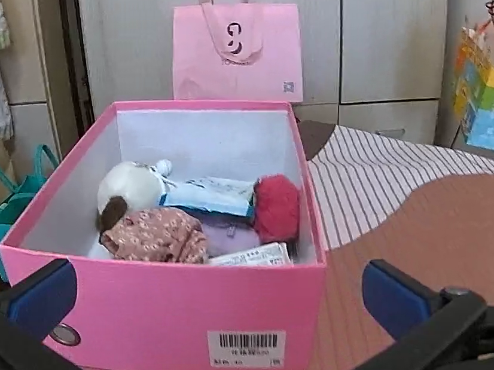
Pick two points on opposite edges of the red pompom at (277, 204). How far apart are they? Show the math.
Real size ≈ 5.9 cm
Endpoints: (276, 242), (278, 174)
Size in the image = √((278 - 276)² + (242 - 174)²) = 68 px
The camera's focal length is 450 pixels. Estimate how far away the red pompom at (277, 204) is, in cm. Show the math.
Distance from the camera = focal length × real size / size in the image = 450 × 5.9 / 68 = 39.0 cm
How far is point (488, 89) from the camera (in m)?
0.819
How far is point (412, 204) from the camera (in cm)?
49.7
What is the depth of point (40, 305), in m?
0.110
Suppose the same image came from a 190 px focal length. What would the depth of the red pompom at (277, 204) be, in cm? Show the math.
Distance from the camera = focal length × real size / size in the image = 190 × 5.9 / 68 = 16.5 cm
